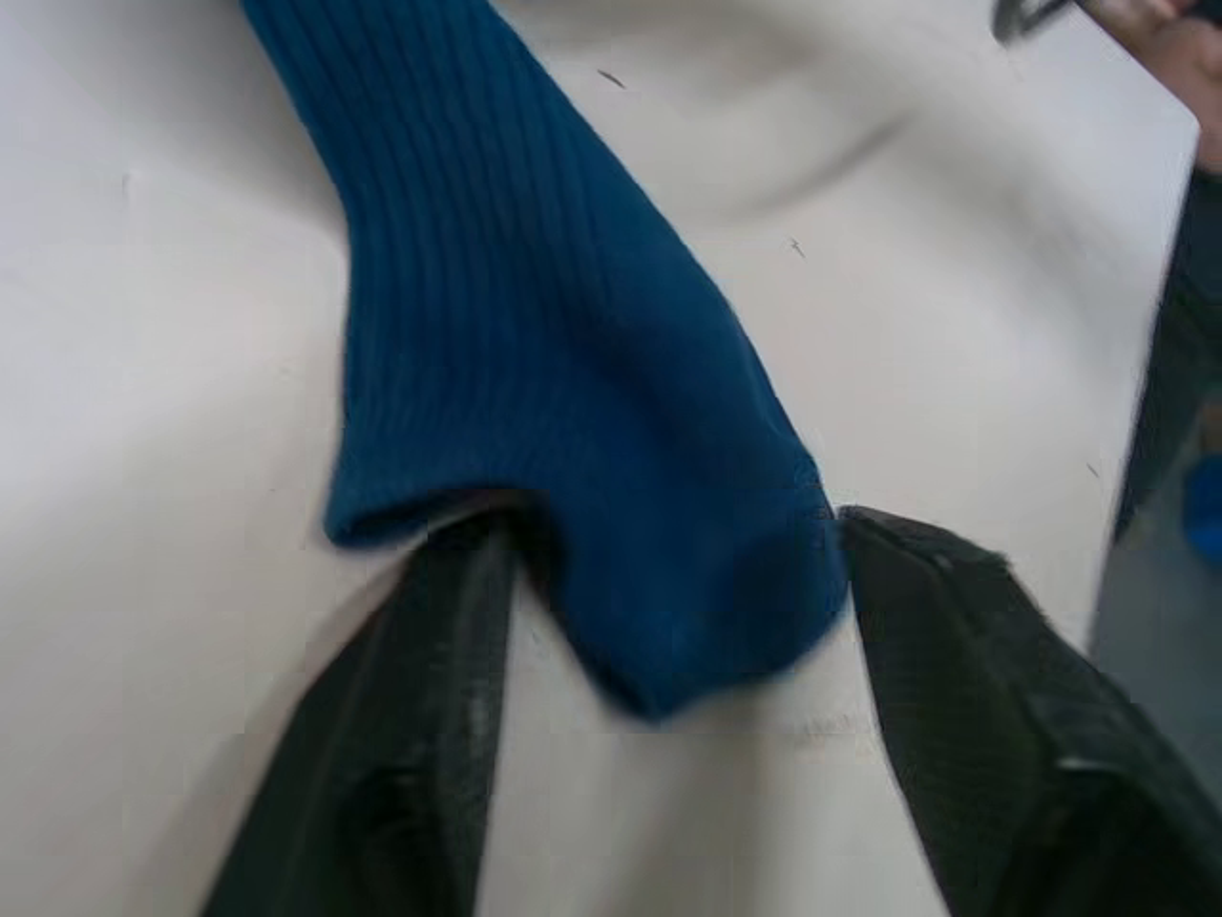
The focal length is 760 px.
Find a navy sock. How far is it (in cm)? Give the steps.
Position in the image: (545, 348)
Opposite edges: (345, 423), (681, 246)
Size in the image = √((681 - 345)² + (423 - 246)²) = 380 px
Physical size ≈ 5.6 cm
Depth = focal length × physical size / size in the image = 760 × 5.6 / 380 = 11.2 cm
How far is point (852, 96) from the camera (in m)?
0.23
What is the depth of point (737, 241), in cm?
16.5
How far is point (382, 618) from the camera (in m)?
0.07
